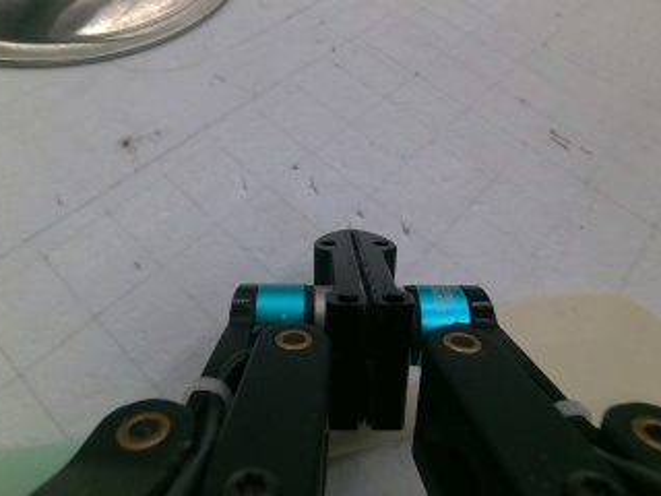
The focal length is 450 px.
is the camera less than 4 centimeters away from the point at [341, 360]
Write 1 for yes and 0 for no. 0
